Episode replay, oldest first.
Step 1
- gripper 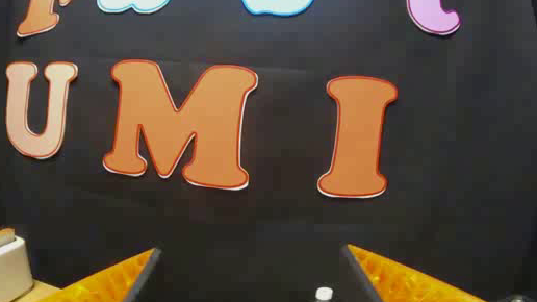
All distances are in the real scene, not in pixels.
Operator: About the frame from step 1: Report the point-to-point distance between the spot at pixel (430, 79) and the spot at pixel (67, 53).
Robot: It comes to 90.3 cm.
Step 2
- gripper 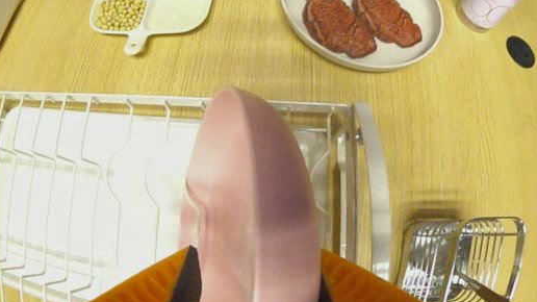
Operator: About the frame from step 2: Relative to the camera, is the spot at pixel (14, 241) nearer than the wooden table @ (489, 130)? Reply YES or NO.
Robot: YES
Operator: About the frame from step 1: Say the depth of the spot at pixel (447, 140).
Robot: Roughly 70.2 cm.
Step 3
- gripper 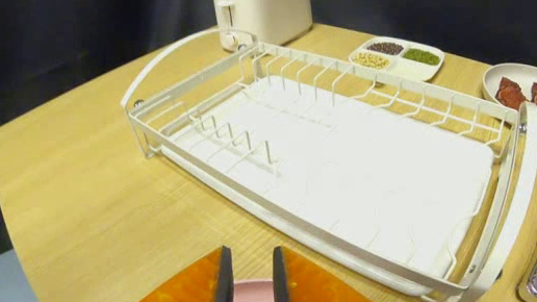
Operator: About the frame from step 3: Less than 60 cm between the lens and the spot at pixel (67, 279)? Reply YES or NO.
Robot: YES
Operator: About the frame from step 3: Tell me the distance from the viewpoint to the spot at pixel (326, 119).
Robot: 42.0 cm or so.
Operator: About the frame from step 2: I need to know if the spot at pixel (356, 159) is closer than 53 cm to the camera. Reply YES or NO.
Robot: YES
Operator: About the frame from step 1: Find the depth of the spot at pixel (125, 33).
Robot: I'd estimate 73.6 cm.
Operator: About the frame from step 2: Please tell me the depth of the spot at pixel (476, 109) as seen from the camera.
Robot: Somewhere near 33.3 cm.
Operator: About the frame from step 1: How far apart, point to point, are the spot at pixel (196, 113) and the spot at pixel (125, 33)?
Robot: approx 30.2 cm
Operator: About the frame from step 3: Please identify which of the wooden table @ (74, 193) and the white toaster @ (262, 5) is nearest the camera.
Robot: The wooden table is the nearer one.
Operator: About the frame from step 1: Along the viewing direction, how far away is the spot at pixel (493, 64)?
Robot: Maybe 69.3 cm.
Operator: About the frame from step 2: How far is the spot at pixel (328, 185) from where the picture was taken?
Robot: The depth is 30.2 cm.
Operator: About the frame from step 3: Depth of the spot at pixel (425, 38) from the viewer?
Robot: Estimated at 66.2 cm.
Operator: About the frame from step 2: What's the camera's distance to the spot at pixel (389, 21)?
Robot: About 33.5 cm.
